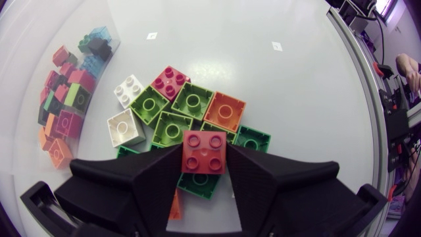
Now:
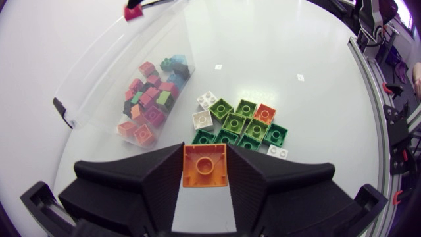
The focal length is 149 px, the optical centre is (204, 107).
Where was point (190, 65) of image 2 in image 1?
[114, 39]
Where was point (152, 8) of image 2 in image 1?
out of view
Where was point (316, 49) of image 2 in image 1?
[291, 13]
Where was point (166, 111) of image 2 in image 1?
[81, 113]
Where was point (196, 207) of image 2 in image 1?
out of view
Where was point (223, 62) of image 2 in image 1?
[160, 28]
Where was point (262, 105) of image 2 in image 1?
[219, 95]
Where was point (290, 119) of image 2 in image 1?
[268, 112]
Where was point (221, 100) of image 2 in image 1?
[149, 89]
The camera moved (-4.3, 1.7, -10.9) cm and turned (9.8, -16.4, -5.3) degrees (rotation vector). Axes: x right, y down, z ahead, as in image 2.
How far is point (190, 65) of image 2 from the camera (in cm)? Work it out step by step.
Match in image 1: (114, 39)
Lens distortion: too large to triangulate
Depth: about 33.4 cm
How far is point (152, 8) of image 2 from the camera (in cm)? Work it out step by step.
Match in image 1: out of view, so can't triangulate
Depth: about 26.3 cm
